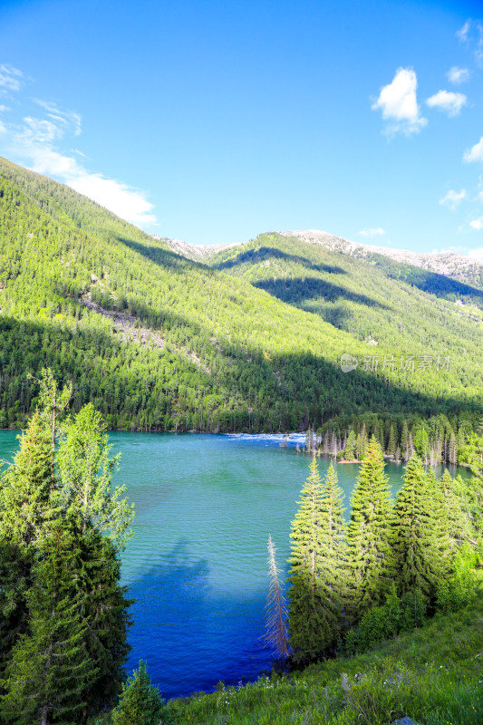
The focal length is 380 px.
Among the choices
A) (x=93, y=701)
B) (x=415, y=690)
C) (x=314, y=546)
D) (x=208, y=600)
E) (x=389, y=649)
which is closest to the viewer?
(x=415, y=690)

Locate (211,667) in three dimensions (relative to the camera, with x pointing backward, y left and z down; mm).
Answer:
(-26297, 2059, 20997)

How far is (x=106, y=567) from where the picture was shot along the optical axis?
1806cm

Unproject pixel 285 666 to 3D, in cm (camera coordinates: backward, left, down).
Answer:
(-2611, -304, 2079)

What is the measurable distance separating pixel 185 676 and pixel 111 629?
449 inches

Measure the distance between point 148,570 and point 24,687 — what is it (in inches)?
1072

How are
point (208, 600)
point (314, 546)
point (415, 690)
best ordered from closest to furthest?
point (415, 690) → point (314, 546) → point (208, 600)

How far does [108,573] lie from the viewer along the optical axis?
709 inches

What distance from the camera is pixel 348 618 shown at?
28.0m

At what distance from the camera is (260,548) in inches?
1767

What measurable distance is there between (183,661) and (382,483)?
19520mm

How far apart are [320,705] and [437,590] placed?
26.6m

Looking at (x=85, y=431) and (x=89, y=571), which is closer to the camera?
(x=89, y=571)

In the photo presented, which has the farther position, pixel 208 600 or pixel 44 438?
pixel 208 600

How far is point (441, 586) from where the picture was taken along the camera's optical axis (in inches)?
1182

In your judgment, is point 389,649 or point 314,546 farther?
point 314,546

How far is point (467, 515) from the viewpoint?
1614 inches

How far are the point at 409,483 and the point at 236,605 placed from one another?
18.5 m

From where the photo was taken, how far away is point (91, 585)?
701 inches

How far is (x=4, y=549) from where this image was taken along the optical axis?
17703mm

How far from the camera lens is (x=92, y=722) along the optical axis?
49.9ft

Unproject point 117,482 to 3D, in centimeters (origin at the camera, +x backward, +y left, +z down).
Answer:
(-7162, 2328, 2252)

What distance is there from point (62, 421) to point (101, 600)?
10088mm
